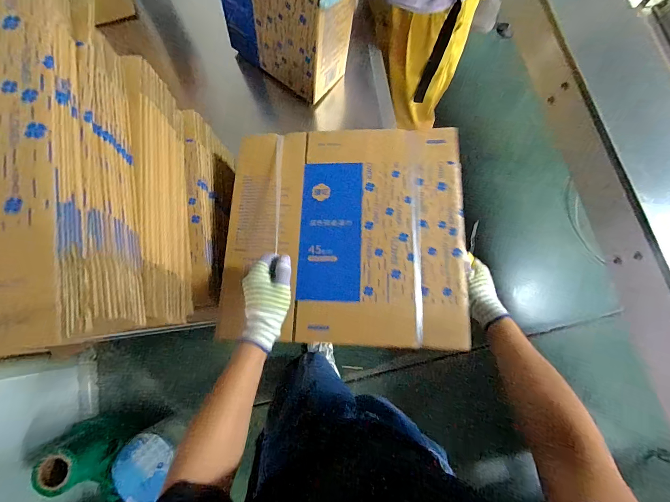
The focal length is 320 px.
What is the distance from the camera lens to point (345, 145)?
608mm

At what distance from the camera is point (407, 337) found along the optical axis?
0.494 m

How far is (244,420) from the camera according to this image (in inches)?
16.09

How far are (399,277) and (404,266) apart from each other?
0.067ft

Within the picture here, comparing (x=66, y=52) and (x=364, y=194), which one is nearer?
(x=66, y=52)

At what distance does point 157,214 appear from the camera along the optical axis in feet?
1.521

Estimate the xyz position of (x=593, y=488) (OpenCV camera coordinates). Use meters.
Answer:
(0.253, 0.233, 0.312)

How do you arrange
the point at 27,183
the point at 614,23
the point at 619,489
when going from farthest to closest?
the point at 614,23, the point at 619,489, the point at 27,183

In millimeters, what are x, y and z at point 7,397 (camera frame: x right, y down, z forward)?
(-1173, 527, 1143)

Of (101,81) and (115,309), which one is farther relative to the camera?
(101,81)

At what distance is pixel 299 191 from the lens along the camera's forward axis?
0.581 metres

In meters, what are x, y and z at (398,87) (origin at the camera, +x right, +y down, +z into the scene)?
(0.211, -0.541, 1.052)

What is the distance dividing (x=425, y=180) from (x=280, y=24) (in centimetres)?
50.3

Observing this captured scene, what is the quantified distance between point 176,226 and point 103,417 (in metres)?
1.387

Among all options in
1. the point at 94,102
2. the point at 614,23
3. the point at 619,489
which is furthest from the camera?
the point at 614,23

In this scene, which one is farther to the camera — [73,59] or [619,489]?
[73,59]

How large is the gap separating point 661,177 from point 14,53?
1493 millimetres

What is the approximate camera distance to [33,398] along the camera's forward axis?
3.963 ft

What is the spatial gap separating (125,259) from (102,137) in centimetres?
15.1

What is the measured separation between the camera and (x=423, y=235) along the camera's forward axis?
529 mm

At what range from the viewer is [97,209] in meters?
0.340

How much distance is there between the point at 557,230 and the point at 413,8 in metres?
1.403

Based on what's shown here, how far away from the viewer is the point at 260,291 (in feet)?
1.502
